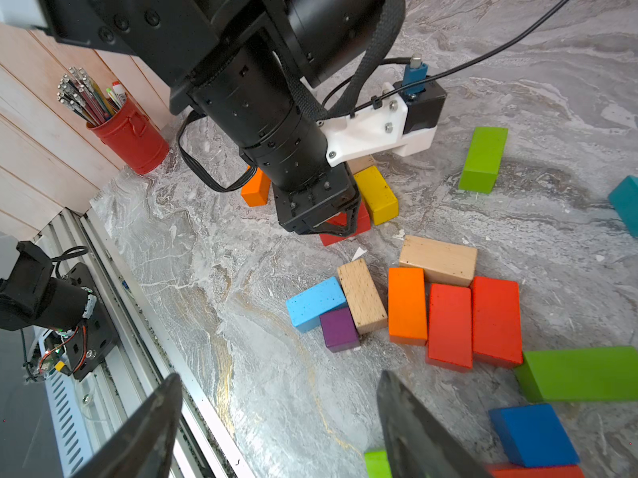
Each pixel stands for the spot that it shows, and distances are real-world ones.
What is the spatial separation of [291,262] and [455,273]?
0.172 metres

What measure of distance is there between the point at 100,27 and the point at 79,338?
1.302 ft

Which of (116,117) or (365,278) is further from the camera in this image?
(116,117)

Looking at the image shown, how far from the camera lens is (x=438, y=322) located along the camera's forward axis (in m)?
0.238

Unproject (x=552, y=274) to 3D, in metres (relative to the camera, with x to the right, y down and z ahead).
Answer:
(0.200, 0.029, 0.265)

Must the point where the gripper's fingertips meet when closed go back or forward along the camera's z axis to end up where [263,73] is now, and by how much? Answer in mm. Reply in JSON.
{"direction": "forward", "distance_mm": 60}

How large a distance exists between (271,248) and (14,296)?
0.291 m

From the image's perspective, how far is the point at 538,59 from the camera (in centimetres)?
38.7

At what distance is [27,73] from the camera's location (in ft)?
1.351

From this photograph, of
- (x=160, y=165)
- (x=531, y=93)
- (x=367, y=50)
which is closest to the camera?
(x=367, y=50)

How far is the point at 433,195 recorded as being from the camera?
0.329 m

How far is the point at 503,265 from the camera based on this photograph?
27.7 centimetres

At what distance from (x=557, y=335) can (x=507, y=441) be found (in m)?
0.091

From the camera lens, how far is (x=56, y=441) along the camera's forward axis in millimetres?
289

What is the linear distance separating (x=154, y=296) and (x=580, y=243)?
479mm

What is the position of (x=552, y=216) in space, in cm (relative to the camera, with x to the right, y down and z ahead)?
(21.8, -2.0, 28.8)

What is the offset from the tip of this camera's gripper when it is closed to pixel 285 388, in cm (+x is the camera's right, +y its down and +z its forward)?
(-2.2, 9.0, 17.1)

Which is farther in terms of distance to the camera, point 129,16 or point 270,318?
point 270,318

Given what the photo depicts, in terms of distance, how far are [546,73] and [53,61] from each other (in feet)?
2.588

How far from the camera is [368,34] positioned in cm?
15.6

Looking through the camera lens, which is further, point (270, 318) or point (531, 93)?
point (531, 93)

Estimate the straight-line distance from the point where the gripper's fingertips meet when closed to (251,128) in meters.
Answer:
0.143

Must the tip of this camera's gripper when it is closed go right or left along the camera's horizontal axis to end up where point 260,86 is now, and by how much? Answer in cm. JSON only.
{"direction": "left", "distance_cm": 2.2}

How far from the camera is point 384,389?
0.096 metres

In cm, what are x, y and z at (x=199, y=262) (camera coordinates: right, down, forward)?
(-17.4, 3.1, 36.7)

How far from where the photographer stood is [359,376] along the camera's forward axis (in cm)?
25.8

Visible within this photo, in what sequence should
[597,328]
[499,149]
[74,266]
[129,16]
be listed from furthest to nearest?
[74,266] → [499,149] → [597,328] → [129,16]
